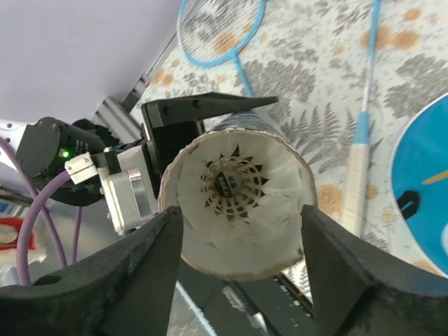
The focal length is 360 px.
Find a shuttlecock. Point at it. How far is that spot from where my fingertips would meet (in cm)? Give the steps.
Where the fingertips would meet: pixel (241, 213), depth ≈ 14.9 cm
Shuttlecock: pixel (238, 182), depth ≈ 16.7 cm
Ahead = object depth - fingertip depth = 16.7 - 14.9 = 1.8 cm
Right of the fingertips ≈ -0.1 cm
Down from the fingertips ≈ -1.2 cm
Total distance = sqrt(ahead^2 + right^2 + down^2) = sqrt(1.8^2 + (-0.1)^2 + (-1.2)^2) = 2.2 cm
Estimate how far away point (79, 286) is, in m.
0.067
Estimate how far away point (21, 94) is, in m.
0.706
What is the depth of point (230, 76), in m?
0.632
